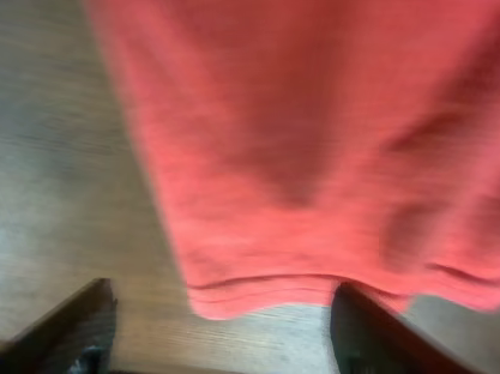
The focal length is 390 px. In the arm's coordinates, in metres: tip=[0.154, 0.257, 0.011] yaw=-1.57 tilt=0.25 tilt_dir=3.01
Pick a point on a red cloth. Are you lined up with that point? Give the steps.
Red cloth: pixel (362, 80)
Spot straight below the gripper: (224, 232)
Gap right in the picture ≈ 0.028 m
Gap up in the picture ≈ 0.048 m
Picture right, in the arm's axes = (cos(yaw), sin(yaw)) = (cos(-1.57), sin(-1.57)) = (0.001, -1.000)
Picture up, in the arm's axes = (-sin(yaw), cos(yaw)) = (1.000, 0.001)
Move = gap right × picture right + gap up × picture up = 0.028 × (0.001, -1.000) + 0.048 × (1.000, 0.001) = (0.048, -0.028) m
Goal = tip + move = (0.154, 0.257) + (0.048, -0.028) = (0.202, 0.229) m
Length of the move = √(0.048² + (-0.028)²) = 0.056 m
Lined up (within 0.02 m)? 0.056 ≥ 0.02, so no
